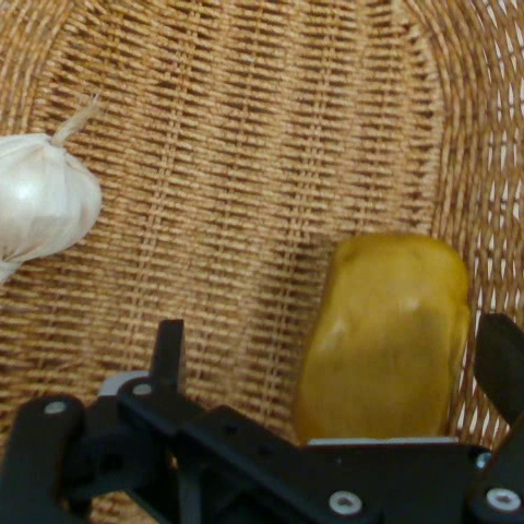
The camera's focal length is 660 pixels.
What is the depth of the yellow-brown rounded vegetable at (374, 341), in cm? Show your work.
True span ≈ 4.8 cm
Edge pixels: (315, 328), (461, 361)
Apparent span = sqrt((461 - 315)^2 + (361 - 328)^2) = 150 px
Distance = focal length * true span / apparent span = 660 * 4.8 / 150 = 21.1 cm
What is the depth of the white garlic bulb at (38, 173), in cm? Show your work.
True span ≈ 4.4 cm
Edge pixels: (21, 134), (70, 246)
Apparent span = sqrt((70 - 21)^2 + (246 - 134)^2) = 122 px
Distance = focal length * true span / apparent span = 660 * 4.4 / 122 = 23.8 cm
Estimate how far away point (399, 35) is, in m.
0.28
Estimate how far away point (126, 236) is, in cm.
27.5
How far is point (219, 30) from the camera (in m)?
0.29
